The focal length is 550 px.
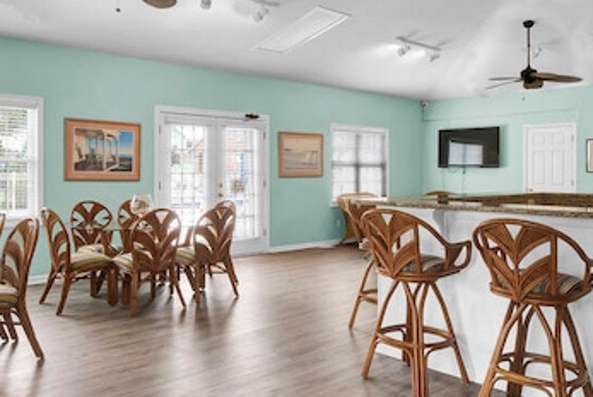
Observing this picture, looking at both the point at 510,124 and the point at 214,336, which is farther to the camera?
the point at 510,124

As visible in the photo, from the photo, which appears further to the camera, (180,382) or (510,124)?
(510,124)

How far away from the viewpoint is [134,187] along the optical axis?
679 cm

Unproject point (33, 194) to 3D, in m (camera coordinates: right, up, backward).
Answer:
(-2.92, 0.05, -5.98)

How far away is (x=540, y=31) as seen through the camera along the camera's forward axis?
6955mm

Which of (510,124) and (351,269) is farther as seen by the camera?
(510,124)

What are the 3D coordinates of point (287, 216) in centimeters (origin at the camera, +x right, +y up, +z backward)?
(-14, -27, -853)

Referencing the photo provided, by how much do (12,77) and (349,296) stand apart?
423 cm

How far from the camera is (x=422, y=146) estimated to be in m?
10.8

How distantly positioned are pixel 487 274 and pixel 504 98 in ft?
23.8

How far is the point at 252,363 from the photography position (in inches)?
139

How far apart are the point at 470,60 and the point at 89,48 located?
5428 mm

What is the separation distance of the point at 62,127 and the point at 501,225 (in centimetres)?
514

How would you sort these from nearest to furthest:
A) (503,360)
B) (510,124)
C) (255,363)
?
1. (503,360)
2. (255,363)
3. (510,124)

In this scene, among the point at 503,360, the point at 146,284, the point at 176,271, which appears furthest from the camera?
the point at 146,284

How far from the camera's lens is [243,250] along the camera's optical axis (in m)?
7.98

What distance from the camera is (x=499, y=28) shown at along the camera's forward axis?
22.9 ft

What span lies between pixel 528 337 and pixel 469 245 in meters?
0.58

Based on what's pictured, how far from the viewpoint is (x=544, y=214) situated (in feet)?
9.59

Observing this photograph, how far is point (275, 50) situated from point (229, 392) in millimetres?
4959

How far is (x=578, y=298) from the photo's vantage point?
8.39 feet

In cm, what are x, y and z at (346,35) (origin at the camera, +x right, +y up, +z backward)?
(61, 205, -686)

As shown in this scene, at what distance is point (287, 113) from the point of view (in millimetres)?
8425
